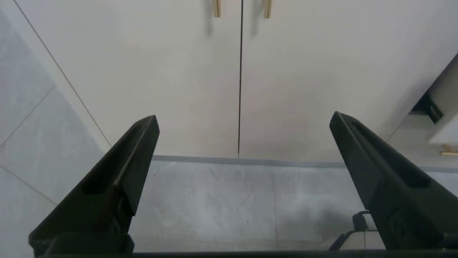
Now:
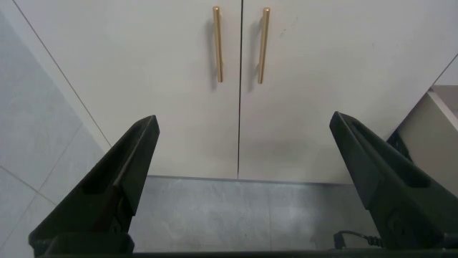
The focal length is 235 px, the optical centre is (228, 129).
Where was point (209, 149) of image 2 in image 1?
[205, 119]
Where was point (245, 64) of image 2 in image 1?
out of view
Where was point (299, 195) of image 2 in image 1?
[307, 178]
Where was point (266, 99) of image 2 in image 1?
[272, 48]
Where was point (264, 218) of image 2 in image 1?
[268, 203]
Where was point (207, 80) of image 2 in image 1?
[200, 19]
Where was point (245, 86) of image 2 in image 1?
[247, 27]
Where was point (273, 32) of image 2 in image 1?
out of view
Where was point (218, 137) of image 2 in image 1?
[215, 103]
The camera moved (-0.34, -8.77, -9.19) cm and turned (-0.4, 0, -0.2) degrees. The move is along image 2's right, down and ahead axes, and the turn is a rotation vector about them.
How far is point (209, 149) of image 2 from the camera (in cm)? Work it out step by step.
Match in image 1: (205, 119)
Lens distortion: small
Corrected for the turn = (205, 119) rotated by (0.4, 0, 0.2) degrees = (205, 117)
Disparity in y = 117 − 149 = -32 px
Pixels from centre = 117 − 129 = -12 px
Depth = (focal length × move down − pixels from centre × move ahead) ÷ disparity = (235 × (-8.77) − (-12) × (-9.19)) ÷ (-32) = (-2060.95 − 110.28) ÷ (-32) = -2171.23 ÷ (-32) = 67.9 cm
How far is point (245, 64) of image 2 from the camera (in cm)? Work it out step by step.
Match in image 1: out of view, so can't triangulate
Estimated depth ≈ 45.6 cm
